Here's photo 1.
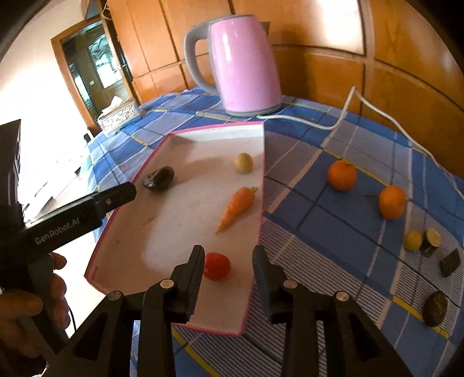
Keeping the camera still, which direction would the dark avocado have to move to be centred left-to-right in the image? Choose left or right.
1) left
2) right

2

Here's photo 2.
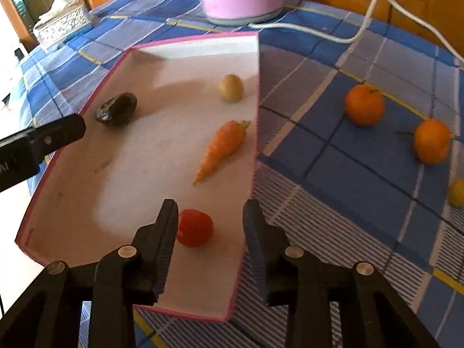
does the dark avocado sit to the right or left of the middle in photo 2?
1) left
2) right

1

